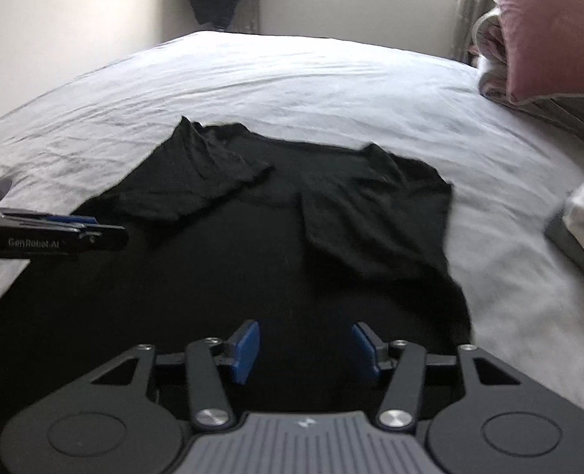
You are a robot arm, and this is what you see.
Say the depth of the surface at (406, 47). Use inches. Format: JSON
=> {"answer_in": 74.5}
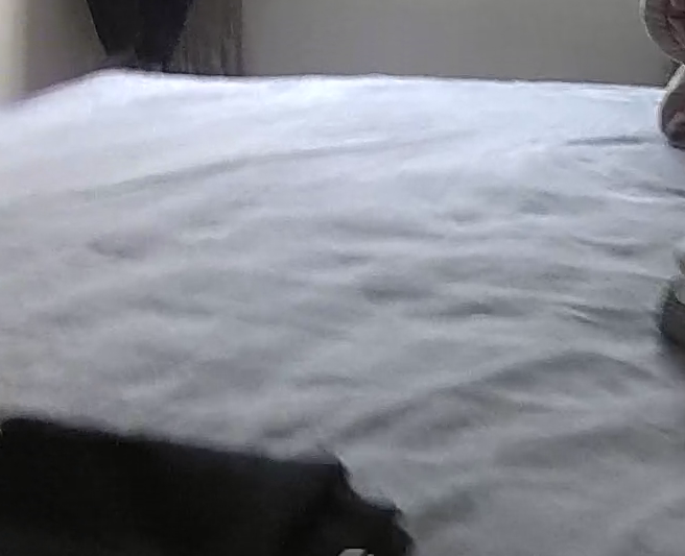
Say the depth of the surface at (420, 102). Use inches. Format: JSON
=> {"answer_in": 49.8}
